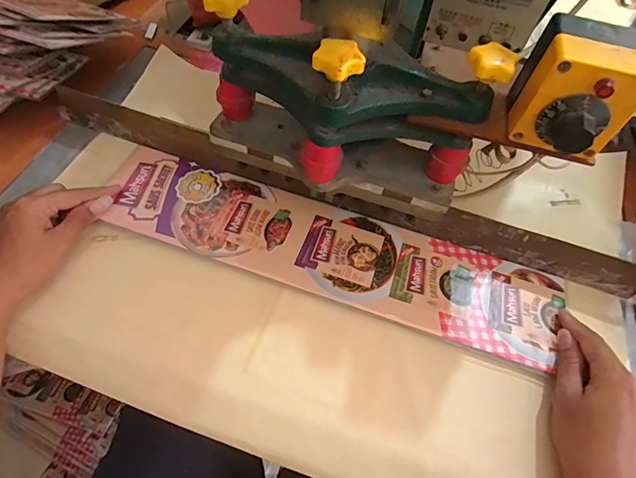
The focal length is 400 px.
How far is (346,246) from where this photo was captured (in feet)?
1.520

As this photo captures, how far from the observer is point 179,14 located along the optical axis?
0.664 metres

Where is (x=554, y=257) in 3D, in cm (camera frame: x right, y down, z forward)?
(26.5, 2.1, 44.5)

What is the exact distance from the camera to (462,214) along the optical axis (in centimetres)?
44.5

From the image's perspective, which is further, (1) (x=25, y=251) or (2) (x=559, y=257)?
(2) (x=559, y=257)

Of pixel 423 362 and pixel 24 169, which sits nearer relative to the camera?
pixel 423 362

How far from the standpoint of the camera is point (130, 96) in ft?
1.896

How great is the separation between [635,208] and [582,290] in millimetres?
171

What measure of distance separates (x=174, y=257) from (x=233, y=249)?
0.064 metres

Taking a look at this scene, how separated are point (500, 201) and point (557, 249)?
90 mm

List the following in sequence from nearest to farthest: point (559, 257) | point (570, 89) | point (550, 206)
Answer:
point (570, 89) < point (559, 257) < point (550, 206)

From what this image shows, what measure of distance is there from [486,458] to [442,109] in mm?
315

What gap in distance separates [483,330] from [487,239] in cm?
10.7

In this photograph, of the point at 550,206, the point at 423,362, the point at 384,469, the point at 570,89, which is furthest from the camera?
the point at 550,206

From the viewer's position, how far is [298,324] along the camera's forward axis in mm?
413

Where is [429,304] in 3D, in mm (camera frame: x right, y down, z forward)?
(120, 71, 428)

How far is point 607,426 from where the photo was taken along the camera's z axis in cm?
32.3

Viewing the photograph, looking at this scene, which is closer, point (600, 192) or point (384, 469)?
point (384, 469)

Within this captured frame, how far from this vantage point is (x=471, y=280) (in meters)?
0.451

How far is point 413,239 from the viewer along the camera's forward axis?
0.478 metres

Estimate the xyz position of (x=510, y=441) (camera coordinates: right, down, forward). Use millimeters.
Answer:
(178, 188, 369)

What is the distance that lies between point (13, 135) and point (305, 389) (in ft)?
1.640

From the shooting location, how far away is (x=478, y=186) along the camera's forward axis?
42.4cm
